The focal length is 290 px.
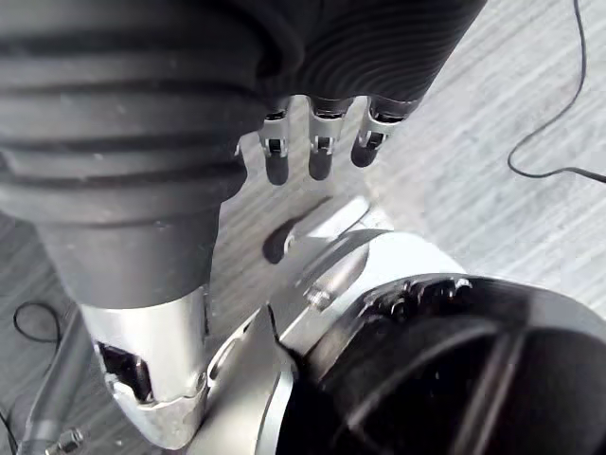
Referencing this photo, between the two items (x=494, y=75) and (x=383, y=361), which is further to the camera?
(x=494, y=75)

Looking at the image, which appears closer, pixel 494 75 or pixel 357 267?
pixel 357 267

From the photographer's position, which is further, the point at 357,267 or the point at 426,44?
the point at 357,267

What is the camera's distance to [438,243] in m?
0.613

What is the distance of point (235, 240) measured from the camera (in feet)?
1.953

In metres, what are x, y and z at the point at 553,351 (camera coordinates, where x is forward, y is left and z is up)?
(0.098, -0.088, -0.039)

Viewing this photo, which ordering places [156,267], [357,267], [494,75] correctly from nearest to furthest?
1. [156,267]
2. [357,267]
3. [494,75]

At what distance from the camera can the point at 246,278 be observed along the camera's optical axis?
610 mm

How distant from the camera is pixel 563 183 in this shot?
60.5 centimetres

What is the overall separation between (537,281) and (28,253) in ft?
3.574

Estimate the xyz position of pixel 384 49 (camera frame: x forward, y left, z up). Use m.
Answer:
(0.066, -0.020, 0.043)

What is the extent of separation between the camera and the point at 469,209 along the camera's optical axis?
605 millimetres

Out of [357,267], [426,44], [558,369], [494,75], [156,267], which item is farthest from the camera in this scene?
[494,75]

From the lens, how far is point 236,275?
60.8 cm

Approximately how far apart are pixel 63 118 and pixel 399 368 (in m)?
0.111

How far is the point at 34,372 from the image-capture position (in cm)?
62.2

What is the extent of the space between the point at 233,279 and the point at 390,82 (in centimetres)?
56.7

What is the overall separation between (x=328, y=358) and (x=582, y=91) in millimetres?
815

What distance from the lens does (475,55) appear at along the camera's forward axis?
0.554 m

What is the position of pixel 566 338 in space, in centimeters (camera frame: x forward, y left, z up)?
(10.0, -9.5, -3.5)

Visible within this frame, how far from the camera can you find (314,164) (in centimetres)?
17.3

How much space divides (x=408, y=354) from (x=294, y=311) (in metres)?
0.050

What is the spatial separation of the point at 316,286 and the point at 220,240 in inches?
19.32
